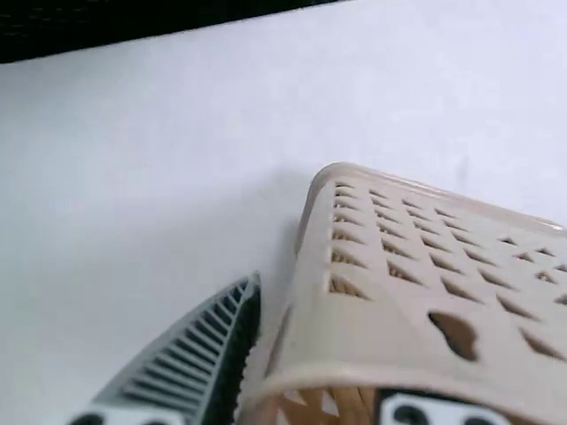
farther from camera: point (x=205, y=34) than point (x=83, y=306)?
Yep.

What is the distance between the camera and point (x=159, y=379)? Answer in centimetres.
Approx. 8.7 centimetres.

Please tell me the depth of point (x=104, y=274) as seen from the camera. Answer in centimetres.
Approx. 21.5 centimetres.

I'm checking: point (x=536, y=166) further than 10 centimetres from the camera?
Yep.

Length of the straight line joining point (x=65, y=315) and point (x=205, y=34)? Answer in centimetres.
Approx. 18.0 centimetres.

